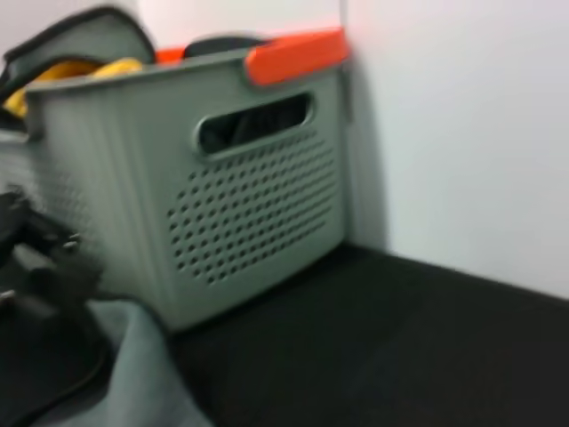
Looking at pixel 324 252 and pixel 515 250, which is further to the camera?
pixel 324 252

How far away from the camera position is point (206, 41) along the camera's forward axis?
0.442 m

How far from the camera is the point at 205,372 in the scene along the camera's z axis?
361 mm

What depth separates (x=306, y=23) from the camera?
0.503 metres

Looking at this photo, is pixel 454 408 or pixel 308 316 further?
pixel 308 316

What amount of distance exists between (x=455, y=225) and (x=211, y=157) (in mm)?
210

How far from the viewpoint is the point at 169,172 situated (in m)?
0.365

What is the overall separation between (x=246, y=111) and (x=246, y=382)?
0.189 m

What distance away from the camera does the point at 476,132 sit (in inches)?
16.00

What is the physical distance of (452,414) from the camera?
11.62 inches

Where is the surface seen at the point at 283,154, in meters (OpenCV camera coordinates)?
(-0.006, -0.048, 0.428)

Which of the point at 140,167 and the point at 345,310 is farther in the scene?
the point at 345,310

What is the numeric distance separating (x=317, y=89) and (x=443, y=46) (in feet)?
0.330

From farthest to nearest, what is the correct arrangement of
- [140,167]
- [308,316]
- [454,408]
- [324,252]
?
[324,252], [308,316], [140,167], [454,408]

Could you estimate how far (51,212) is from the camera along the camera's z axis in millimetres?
433

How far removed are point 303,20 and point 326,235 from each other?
0.202m

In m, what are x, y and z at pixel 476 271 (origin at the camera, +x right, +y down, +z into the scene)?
(0.154, 0.047, 0.446)

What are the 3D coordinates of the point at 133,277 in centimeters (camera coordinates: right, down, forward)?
(-11.3, 4.5, 38.9)

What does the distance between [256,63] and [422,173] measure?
0.172 meters

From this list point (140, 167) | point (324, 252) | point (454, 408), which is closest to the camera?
point (454, 408)

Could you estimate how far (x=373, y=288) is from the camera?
1.457 feet

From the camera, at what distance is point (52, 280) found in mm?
490

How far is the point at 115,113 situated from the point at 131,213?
69 millimetres
